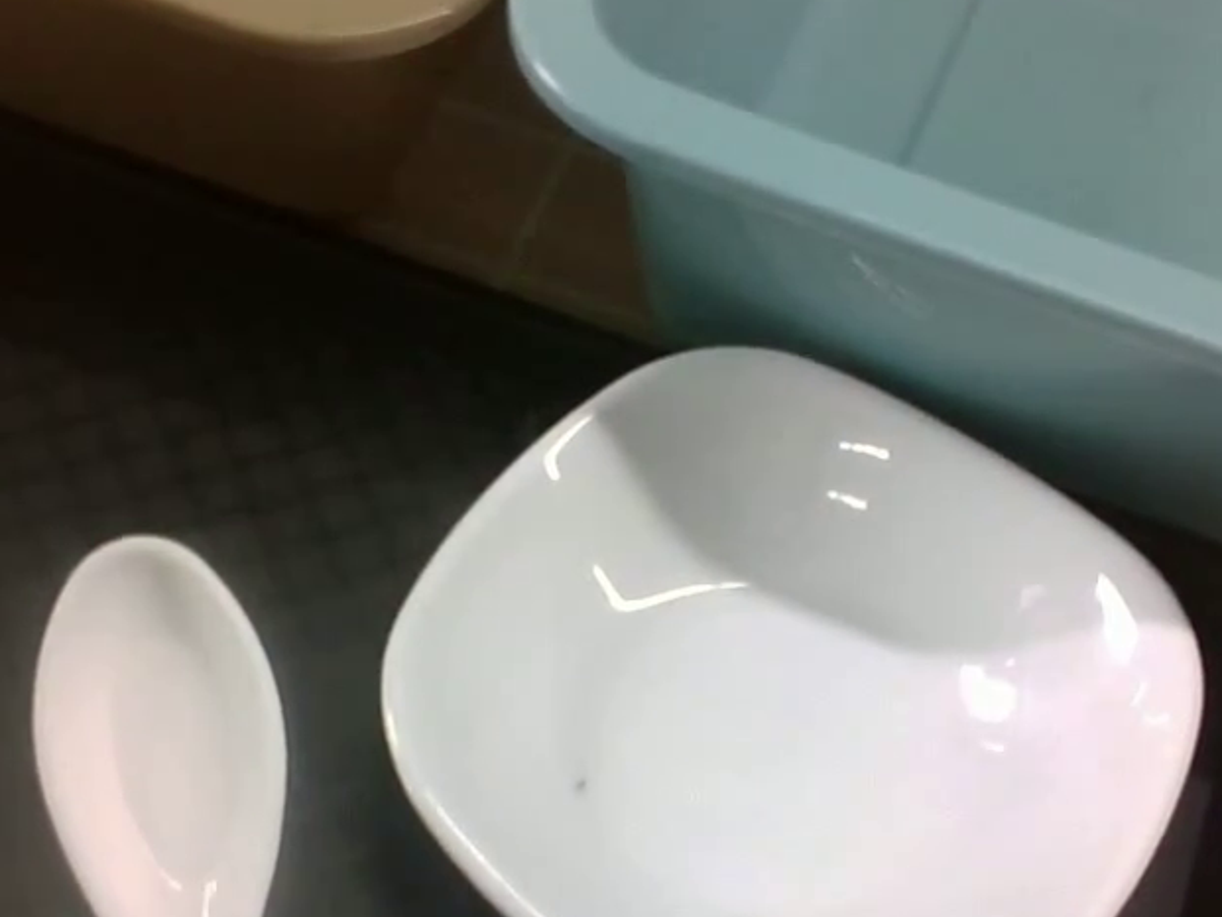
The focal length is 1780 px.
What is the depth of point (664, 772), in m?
0.328
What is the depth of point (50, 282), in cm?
37.7
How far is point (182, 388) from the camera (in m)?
0.366
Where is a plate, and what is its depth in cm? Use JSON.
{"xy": [797, 670], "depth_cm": 34.0}
